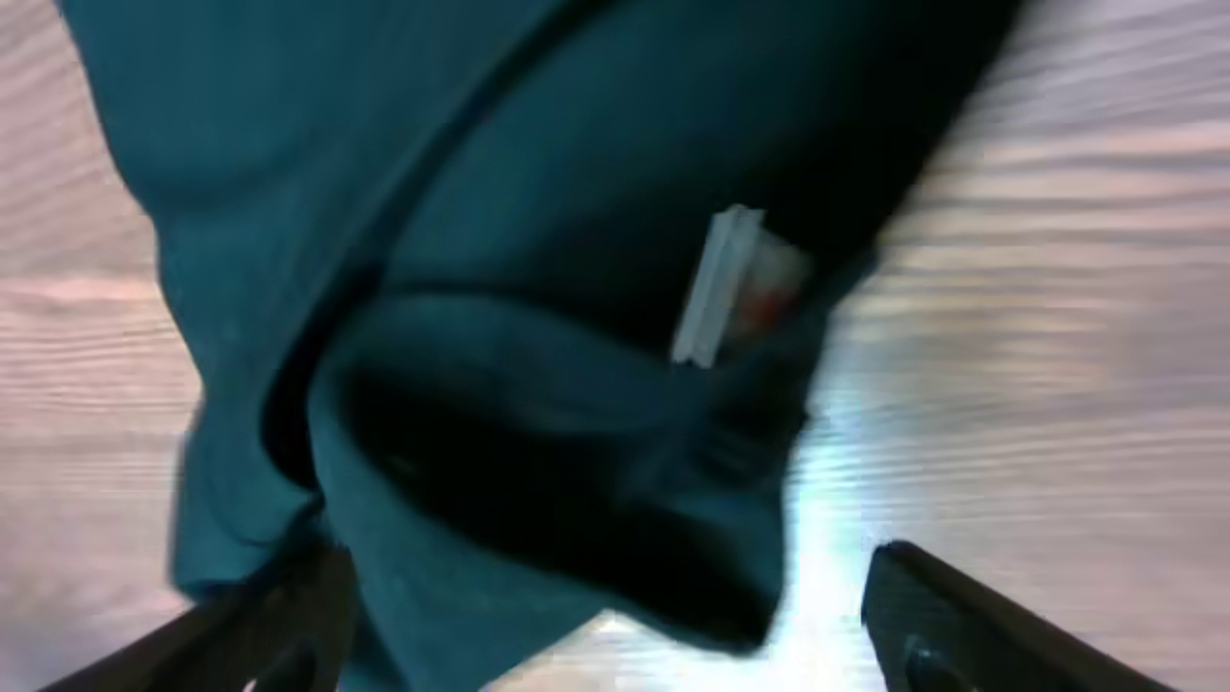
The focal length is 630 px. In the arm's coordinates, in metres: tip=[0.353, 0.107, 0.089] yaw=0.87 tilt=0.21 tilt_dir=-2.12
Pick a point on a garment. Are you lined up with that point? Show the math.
Garment: pixel (433, 173)
Going straight down, the gripper lands at: (680, 323)
Error right in the picture ≈ -0.073 m
Error up in the picture ≈ 0.037 m
Picture right, in the arm's axes = (cos(yaw), sin(yaw)) = (cos(0.87), sin(0.87)) = (0.645, 0.764)
Picture up, in the arm's axes = (-sin(yaw), cos(yaw)) = (-0.764, 0.645)
Move = error right * picture right + error up * picture up = -0.073 * (0.645, 0.764) + 0.037 * (-0.764, 0.645) = (-0.075, -0.032) m
Goal = tip + move = (0.353, 0.107) + (-0.075, -0.032) = (0.278, 0.075) m
Distance to move = sqrt((-0.075)^2 + (-0.032)^2) = 0.082 m
Lined up (within 0.02 m)? 0.082 >= 0.02, so no
